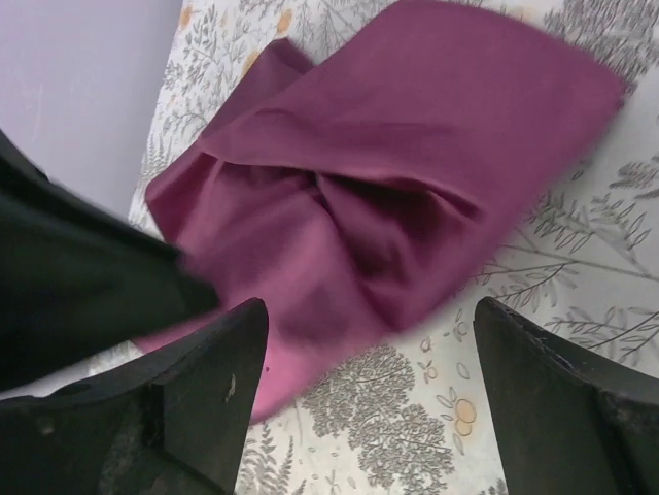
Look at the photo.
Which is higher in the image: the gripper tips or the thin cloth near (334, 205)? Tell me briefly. In the image, the thin cloth near (334, 205) appears higher than the gripper tips.
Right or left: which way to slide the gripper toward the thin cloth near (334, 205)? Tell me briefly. That's left.
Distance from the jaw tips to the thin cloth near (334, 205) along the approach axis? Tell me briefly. The thin cloth near (334, 205): 8.7 cm.
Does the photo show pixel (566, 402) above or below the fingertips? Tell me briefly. Pixel (566, 402) appears below the fingertips in the photo.
